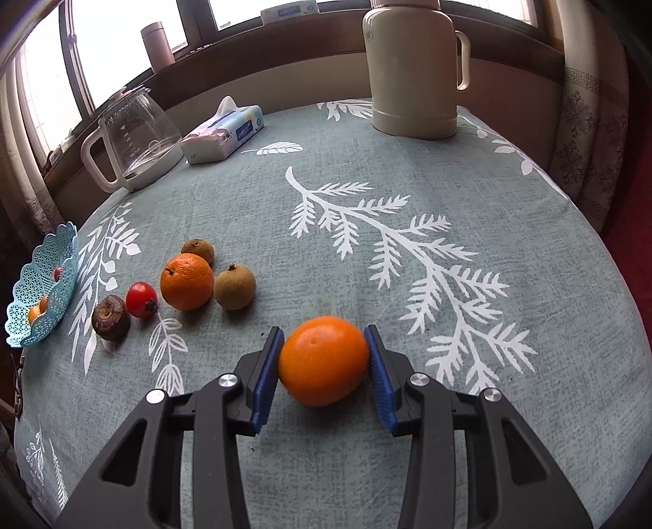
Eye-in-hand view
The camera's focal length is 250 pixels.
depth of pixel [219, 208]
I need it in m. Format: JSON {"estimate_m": 0.236}
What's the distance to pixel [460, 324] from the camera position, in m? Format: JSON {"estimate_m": 0.120}
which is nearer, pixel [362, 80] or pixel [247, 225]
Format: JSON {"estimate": "pixel [247, 225]"}
